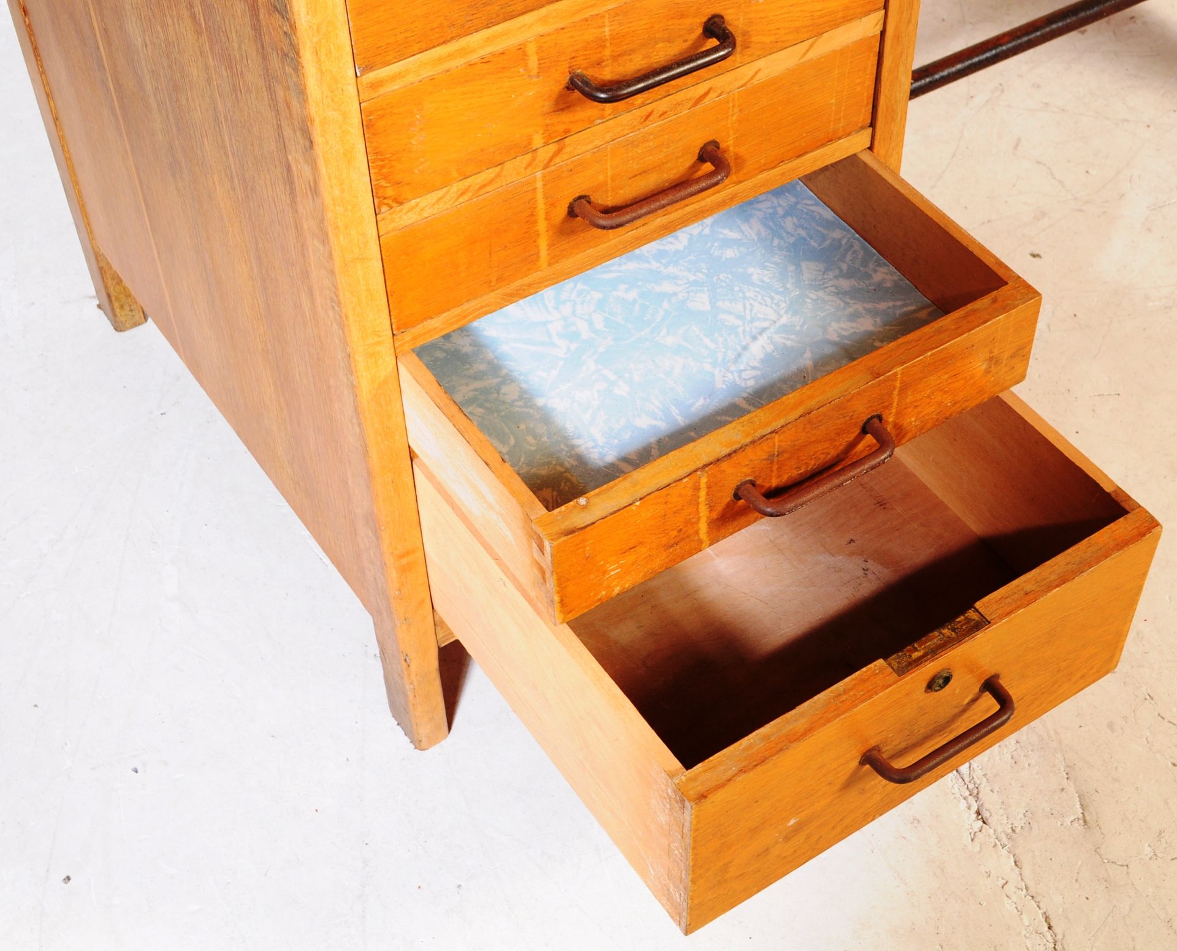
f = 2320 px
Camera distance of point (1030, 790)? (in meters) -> Point (1030, 790) sits about 1.787m away.
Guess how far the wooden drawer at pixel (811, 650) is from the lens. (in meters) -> I'd estimate 1.751m.
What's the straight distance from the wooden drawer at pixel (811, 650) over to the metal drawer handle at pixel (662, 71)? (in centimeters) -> ~49.5cm
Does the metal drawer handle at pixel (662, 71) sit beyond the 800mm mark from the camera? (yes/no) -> yes
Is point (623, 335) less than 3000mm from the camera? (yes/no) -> yes
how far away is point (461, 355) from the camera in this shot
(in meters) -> Estimated at 1.661m.
